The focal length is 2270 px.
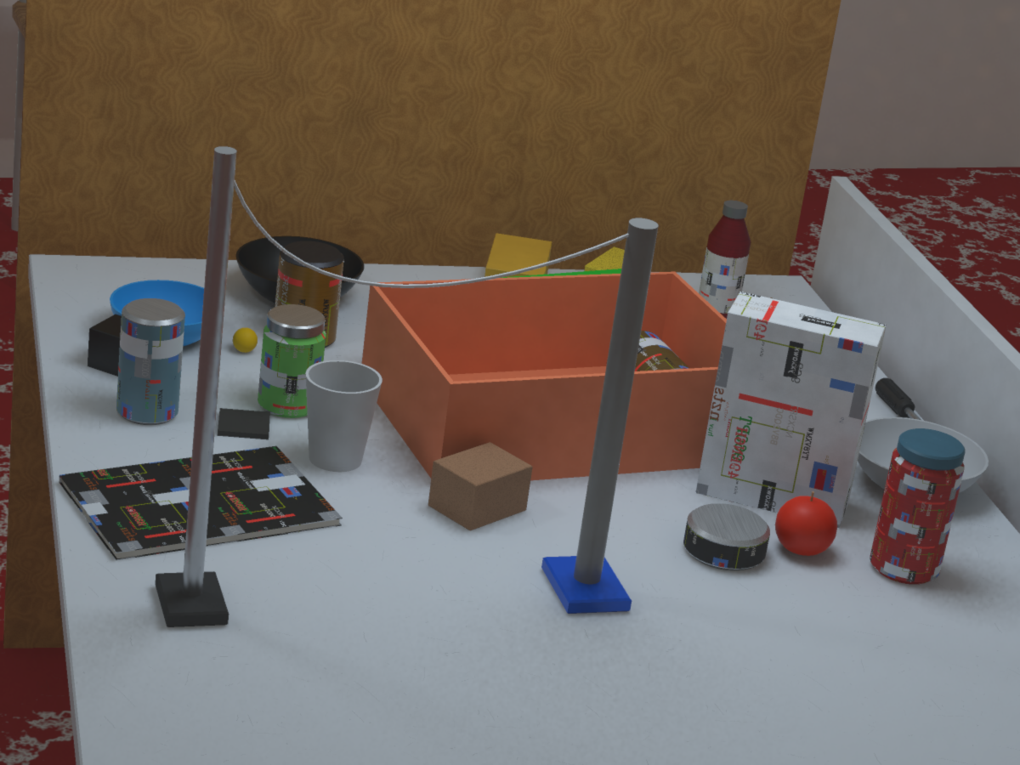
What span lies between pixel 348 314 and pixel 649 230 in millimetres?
776

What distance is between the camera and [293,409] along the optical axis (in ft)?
8.087

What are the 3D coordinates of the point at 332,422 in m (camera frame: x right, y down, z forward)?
(-0.183, 0.041, 2.343)

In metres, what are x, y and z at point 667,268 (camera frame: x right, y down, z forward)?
(0.214, -0.155, 3.082)

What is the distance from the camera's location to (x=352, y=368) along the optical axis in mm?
2394

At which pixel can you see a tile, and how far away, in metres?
[244, 423], 2.435 metres

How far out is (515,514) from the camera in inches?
92.10

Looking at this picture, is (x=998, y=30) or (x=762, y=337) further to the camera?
(x=998, y=30)

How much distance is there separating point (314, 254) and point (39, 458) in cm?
60.1

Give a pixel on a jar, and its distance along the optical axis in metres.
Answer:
(918, 506), 2.266 metres

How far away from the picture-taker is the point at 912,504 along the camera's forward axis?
2.267 metres

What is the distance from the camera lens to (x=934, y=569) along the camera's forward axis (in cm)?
230.6

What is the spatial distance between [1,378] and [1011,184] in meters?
2.666

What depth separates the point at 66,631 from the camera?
2.039 metres

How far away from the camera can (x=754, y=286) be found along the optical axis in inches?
117.99

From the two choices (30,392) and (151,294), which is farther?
(30,392)

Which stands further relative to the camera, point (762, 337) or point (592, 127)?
point (592, 127)

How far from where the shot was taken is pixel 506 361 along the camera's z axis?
2642 millimetres

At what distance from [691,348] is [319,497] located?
1.805 feet
